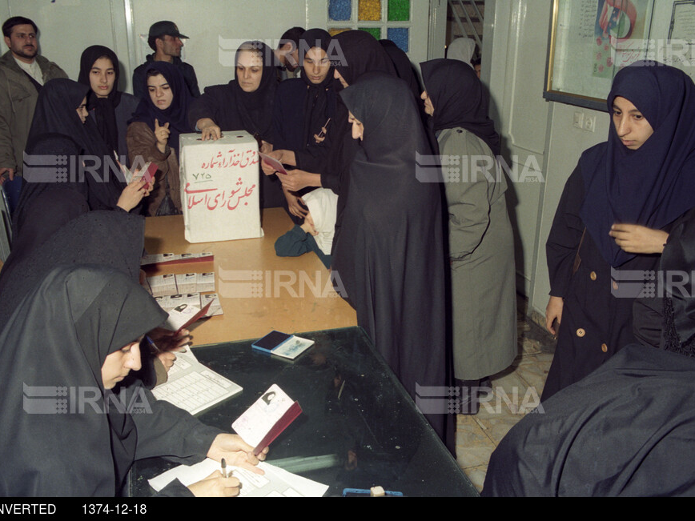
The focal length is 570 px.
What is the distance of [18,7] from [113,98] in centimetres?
133

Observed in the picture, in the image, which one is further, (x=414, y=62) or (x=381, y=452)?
(x=414, y=62)

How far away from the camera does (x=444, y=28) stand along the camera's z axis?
17.1 feet

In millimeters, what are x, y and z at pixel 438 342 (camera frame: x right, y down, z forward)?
(337, 306, 2121)

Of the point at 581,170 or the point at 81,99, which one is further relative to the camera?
the point at 81,99

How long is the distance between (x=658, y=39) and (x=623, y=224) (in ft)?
3.90

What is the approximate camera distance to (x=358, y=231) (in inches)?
78.4

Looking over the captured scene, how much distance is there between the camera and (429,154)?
6.73 feet

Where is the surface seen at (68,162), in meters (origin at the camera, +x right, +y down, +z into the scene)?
(-1.12, -0.39, 2.29)

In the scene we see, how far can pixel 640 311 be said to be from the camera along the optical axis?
1.86 meters

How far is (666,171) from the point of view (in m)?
1.84

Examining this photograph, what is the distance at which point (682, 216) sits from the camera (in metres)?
1.82

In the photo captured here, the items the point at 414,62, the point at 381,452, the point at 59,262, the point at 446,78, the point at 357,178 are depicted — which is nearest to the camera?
the point at 381,452

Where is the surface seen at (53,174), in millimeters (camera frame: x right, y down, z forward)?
(-1163, -339, 2249)

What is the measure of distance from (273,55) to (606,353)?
145 inches

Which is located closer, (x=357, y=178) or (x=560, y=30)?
(x=357, y=178)

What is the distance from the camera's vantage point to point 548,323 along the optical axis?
237cm

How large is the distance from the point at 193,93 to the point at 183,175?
235cm

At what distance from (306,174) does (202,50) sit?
8.18 feet

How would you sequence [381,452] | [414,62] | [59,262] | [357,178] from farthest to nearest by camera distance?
[414,62], [357,178], [59,262], [381,452]

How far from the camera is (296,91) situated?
11.0 feet

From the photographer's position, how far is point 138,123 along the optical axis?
337 centimetres

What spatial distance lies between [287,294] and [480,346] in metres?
0.94
